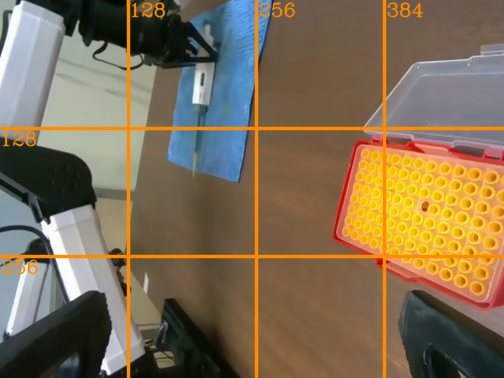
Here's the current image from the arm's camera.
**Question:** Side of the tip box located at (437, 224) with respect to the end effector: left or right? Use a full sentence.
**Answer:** To bring the tool in line with the tip box located at (437, 224), nudge it right.

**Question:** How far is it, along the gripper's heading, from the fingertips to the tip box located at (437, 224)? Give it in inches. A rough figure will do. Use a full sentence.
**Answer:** For the fingertips to be even with the tip box located at (437, 224), the arm must advance 5 in.

